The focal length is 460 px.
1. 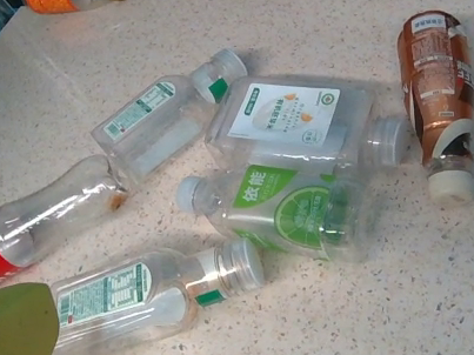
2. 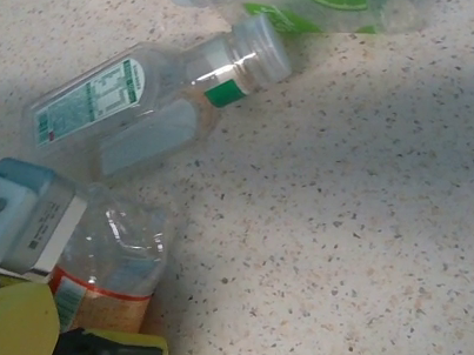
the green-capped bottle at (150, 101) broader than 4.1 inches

No

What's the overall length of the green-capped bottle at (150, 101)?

Around 5.5 inches

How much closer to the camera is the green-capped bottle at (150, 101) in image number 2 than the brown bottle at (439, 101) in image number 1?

4.4 inches

